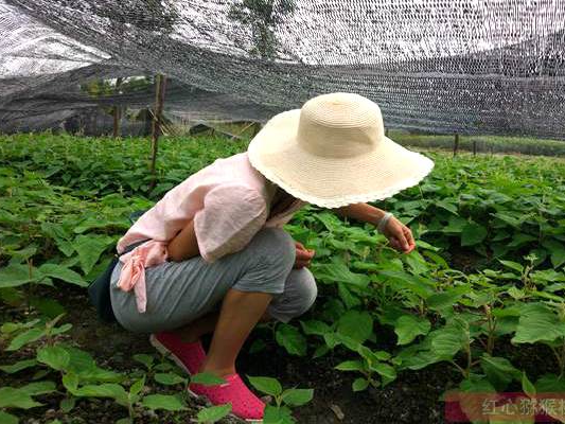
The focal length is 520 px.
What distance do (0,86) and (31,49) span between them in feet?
2.24

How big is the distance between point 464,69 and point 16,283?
7.97 ft

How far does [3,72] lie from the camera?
542 centimetres

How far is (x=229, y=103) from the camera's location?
6.41 m

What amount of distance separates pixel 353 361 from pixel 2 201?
190 centimetres

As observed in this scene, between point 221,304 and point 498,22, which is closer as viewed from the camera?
point 221,304

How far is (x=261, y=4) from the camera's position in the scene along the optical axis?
2891 millimetres

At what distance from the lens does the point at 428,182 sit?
364cm

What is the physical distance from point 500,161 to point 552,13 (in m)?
4.88

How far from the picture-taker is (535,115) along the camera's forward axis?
3124 mm

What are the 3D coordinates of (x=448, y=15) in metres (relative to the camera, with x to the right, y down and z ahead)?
(0.80, -0.95, 2.50)

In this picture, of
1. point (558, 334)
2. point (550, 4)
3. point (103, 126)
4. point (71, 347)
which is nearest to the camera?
point (558, 334)

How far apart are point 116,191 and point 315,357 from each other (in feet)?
9.19

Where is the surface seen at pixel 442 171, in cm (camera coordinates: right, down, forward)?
(134, -34, 434)

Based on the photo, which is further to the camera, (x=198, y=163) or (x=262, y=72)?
(x=198, y=163)

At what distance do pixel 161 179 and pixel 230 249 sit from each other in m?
2.71

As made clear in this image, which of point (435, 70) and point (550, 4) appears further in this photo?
point (435, 70)

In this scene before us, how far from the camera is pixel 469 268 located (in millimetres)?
2829

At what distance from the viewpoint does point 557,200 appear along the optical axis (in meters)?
3.16

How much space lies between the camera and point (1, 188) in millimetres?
3002

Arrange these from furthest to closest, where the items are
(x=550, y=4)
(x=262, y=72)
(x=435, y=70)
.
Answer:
(x=262, y=72) > (x=435, y=70) > (x=550, y=4)

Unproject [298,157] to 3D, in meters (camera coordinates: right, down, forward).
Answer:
(0.04, -0.14, 1.38)

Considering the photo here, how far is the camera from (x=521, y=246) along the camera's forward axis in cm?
283
